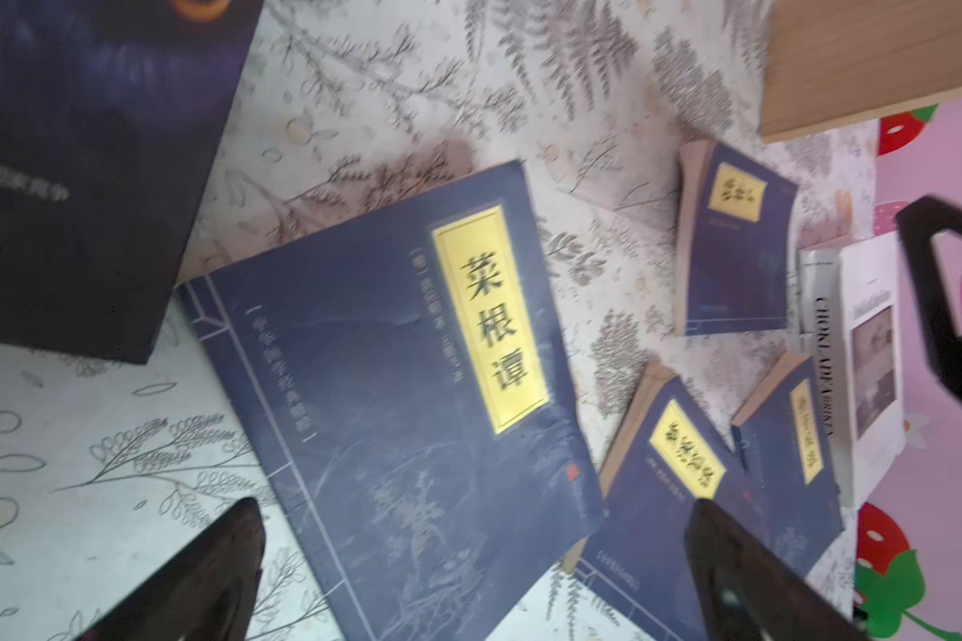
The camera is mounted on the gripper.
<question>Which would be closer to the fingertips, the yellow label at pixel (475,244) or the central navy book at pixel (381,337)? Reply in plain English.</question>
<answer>Nearer: the central navy book</answer>
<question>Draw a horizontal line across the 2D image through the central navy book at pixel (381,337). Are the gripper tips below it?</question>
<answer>Yes</answer>
